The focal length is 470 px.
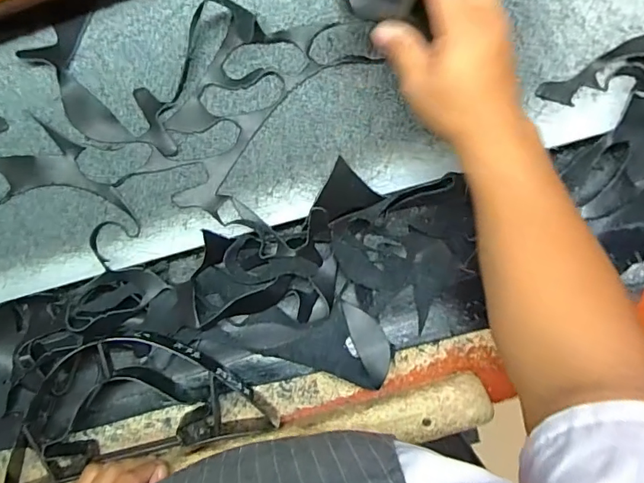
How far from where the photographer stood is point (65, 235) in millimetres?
413

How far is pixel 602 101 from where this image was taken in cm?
44.6

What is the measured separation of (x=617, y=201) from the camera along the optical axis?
0.478 meters

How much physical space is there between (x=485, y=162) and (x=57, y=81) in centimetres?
37.6

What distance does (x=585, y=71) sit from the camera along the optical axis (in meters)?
0.443

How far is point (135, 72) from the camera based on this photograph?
1.375ft

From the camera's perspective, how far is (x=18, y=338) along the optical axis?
0.439 meters

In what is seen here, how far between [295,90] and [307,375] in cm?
26.8

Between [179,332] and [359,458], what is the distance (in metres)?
0.228

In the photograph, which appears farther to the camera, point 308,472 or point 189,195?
point 189,195

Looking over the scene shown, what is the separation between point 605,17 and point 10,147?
0.549 meters

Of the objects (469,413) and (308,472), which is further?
(469,413)

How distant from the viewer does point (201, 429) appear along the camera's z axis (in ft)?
1.408

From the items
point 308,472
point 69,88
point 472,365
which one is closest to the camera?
point 308,472

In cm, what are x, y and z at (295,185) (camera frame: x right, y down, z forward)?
(-2.6, -5.1, 43.3)

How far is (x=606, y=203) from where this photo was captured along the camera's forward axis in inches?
18.80

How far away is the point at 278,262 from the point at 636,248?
33.0 centimetres

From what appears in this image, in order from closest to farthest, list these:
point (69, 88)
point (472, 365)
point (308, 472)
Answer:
point (308, 472) < point (69, 88) < point (472, 365)

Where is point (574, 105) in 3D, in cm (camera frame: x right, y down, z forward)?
(22.0, -12.0, 44.6)

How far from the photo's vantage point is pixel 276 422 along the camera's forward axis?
42.5 centimetres

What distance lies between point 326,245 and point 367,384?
13.8 cm

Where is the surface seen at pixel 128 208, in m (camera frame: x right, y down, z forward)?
(-0.182, -0.031, 0.420)

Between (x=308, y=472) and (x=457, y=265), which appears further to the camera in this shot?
(x=457, y=265)
